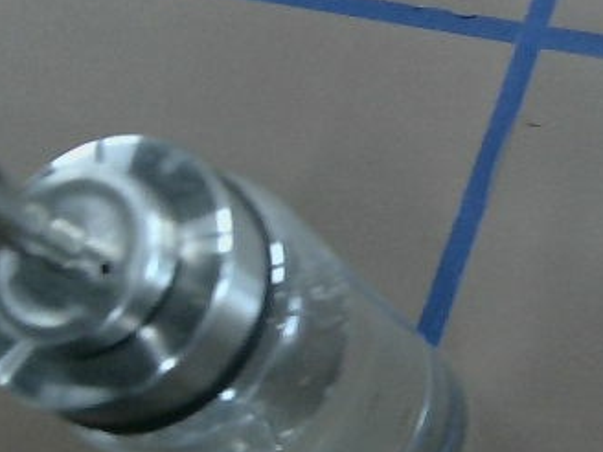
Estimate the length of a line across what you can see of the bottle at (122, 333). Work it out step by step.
Physical size ≈ 5.0 cm
Endpoints: (77, 427), (206, 164)
Apparent size = √((206 − 77)² + (427 − 164)²) = 293 px
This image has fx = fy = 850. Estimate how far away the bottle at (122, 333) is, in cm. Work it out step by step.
Depth = focal length × physical size / apparent size = 850 × 5.0 / 293 = 14.5 cm
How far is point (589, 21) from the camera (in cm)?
33.1
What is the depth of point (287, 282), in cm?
16.1
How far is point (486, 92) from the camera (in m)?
0.331
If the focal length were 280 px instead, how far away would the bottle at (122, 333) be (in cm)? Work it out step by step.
Depth = focal length × physical size / apparent size = 280 × 5.0 / 293 = 4.8 cm
